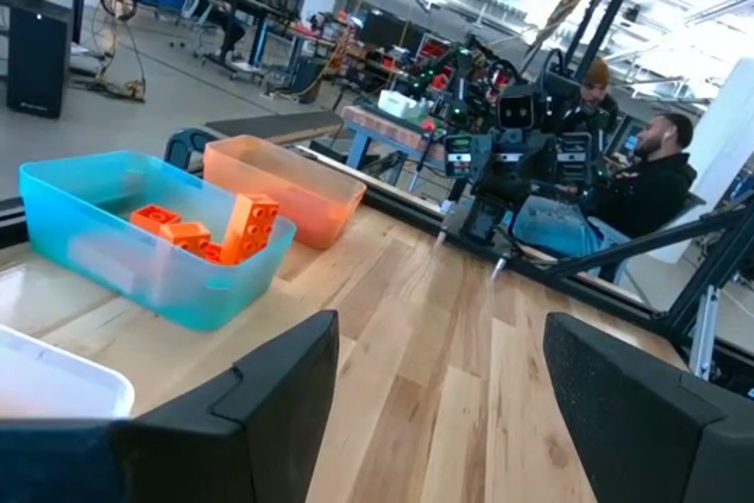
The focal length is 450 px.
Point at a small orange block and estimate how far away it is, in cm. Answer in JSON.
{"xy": [187, 235], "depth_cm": 34.2}
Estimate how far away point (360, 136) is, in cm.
180.2
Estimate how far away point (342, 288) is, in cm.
49.4
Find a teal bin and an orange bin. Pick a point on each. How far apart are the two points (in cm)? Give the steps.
Teal bin: pixel (147, 182), depth ~ 44.6 cm
Orange bin: pixel (233, 165), depth ~ 52.5 cm
Difference in the image plane ~ 6.4 cm
Depth difference = 52.5 - 44.6 = 7.9 cm
Straight-line distance = sqrt(difference in the image plane**2 + depth difference**2) = sqrt(6.4**2 + 7.9**2) = 10.2 cm
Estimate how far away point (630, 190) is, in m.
2.129
